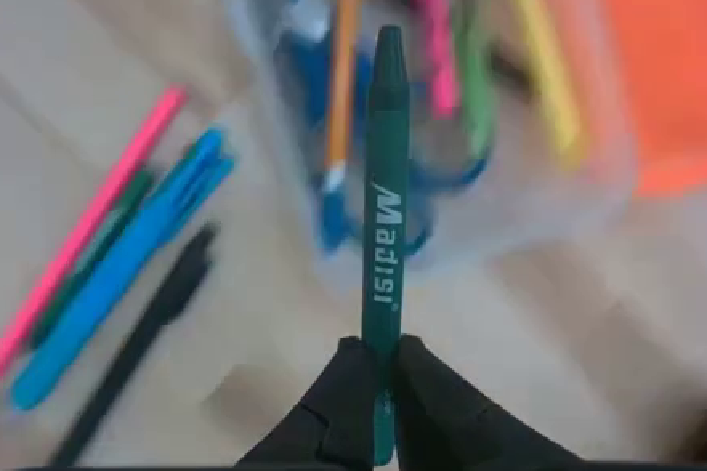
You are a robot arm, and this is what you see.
Query: If the camera stays put, does the pink pen at x=66, y=253 need to go right or left to end up horizontally centred?
Result: Right.
Query: Taking the green pen at x=382, y=204 as the fixed target, in which direction, right or left, must the blue pen at x=124, y=268 travel within the frame?
Result: Right.
Query: Direction check: does moving the green pen at x=382, y=204 to the black pen at x=138, y=356 mean going left or right in the image?
Result: Left.
Query: To place the green pen at x=382, y=204 at the black pen at x=138, y=356, would a person move it down or up in the picture?
Result: Down.
